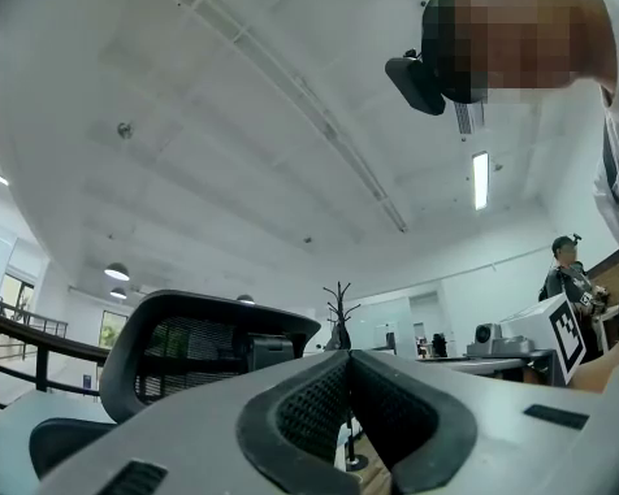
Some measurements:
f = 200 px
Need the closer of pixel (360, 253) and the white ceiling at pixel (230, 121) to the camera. white ceiling at pixel (230, 121)
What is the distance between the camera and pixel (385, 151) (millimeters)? 2666
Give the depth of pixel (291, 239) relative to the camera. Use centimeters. 496.8
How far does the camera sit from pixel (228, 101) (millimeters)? 2233
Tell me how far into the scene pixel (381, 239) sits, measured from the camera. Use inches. 180.6
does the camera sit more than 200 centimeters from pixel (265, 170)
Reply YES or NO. YES
